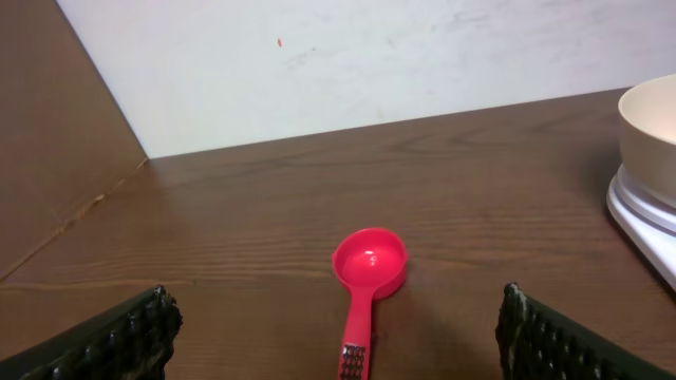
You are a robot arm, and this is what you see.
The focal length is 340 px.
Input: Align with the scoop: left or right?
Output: Going by the photo, right.
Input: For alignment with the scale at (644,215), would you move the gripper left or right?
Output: Right, that's it.
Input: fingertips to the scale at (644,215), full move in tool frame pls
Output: Go 242 mm right, 64 mm down and 163 mm forward.
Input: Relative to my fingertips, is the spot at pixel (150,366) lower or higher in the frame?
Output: The spot at pixel (150,366) is lower in the frame.
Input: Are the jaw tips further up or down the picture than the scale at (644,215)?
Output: The jaw tips are further down in the picture.
